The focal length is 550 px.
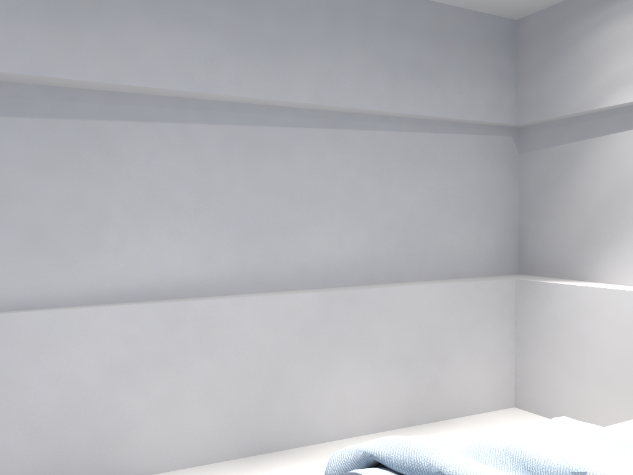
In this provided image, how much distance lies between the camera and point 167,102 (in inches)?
116

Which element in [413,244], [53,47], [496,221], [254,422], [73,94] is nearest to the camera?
[53,47]

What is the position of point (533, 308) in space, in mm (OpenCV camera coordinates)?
(1461, 481, 3697)

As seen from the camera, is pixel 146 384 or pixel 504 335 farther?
pixel 504 335

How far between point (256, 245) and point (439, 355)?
1407 millimetres

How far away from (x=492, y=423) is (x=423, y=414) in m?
0.45

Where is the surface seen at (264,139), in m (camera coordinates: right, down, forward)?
(-0.31, -0.57, 3.20)

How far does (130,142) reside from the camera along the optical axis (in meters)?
2.87

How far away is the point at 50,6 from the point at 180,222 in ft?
3.91

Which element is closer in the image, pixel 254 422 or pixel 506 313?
pixel 254 422

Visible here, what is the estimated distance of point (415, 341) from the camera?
350cm

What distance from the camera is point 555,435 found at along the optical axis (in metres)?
2.16

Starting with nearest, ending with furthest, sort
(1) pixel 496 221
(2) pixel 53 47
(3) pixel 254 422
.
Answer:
(2) pixel 53 47
(3) pixel 254 422
(1) pixel 496 221

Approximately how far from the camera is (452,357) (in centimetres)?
362

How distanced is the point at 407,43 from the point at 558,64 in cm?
105

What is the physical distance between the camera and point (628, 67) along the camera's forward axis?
10.6ft

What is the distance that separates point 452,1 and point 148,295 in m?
2.67

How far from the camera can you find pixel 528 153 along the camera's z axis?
403 cm

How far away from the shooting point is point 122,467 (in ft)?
9.22

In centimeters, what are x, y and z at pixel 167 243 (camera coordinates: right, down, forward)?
(-81, 3, 297)

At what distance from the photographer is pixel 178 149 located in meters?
2.99

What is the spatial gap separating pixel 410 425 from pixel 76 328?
2.09m

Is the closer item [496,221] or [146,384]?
[146,384]
